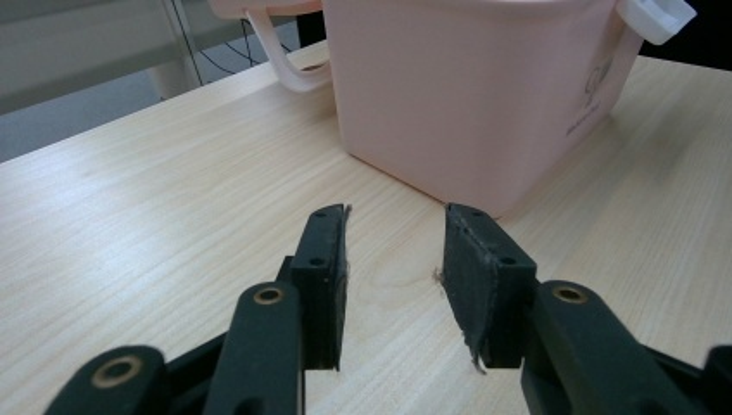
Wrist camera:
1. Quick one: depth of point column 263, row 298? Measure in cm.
7
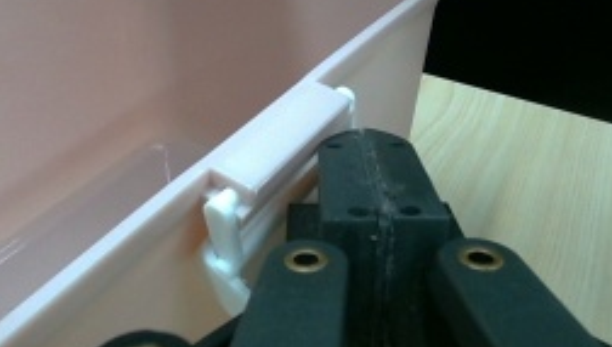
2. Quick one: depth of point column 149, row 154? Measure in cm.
28
